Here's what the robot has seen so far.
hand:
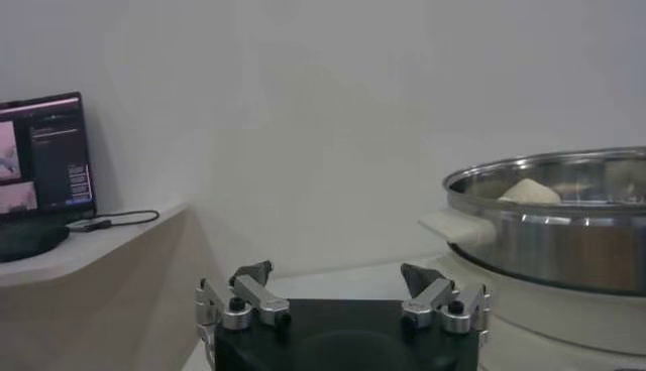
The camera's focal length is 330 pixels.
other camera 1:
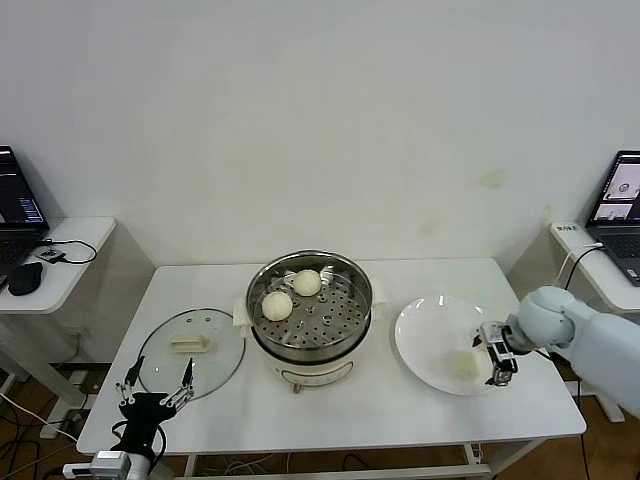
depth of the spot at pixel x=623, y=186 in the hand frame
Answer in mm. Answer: 433
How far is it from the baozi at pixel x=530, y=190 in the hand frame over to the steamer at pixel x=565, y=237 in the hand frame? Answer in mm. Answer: 196
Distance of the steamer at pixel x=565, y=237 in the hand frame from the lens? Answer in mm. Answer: 270
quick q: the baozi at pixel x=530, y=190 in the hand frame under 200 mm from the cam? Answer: no
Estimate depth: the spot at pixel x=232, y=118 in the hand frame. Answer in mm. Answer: 691
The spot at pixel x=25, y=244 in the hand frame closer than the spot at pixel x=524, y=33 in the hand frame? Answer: yes
